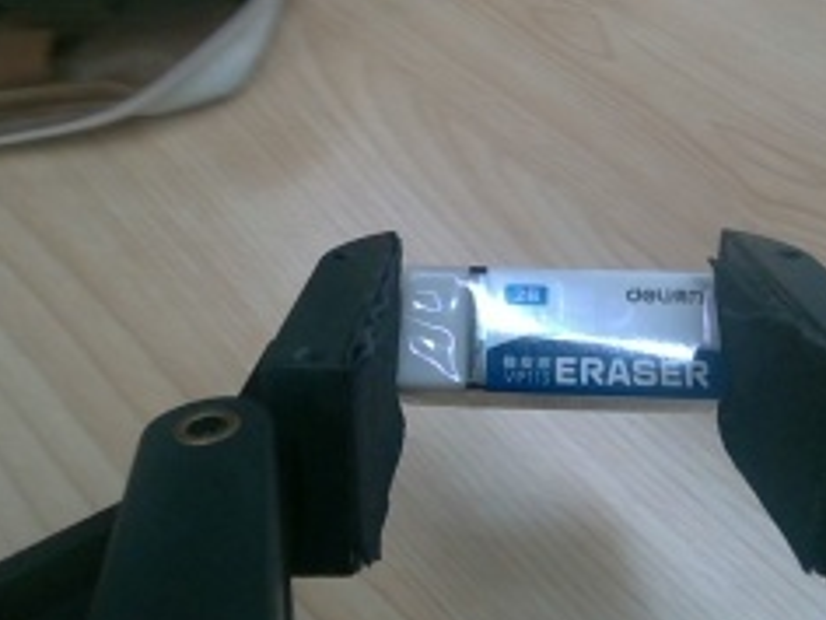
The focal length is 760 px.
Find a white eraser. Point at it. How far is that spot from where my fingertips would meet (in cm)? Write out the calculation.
Where the fingertips would meet: pixel (552, 292), depth: about 11.2 cm
White eraser: pixel (565, 345), depth: about 8.9 cm
Forward = object depth - fingertip depth = 8.9 - 11.2 = -2.3 cm
Right of the fingertips: about 0.0 cm
Down from the fingertips: about 0.5 cm
Distance = sqrt(forward^2 + right^2 + down^2) = sqrt((-2.3)^2 + 0.0^2 + 0.5^2) = 2.4 cm
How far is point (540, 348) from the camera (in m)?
0.09
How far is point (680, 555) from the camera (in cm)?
15.8
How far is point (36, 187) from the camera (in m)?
0.21
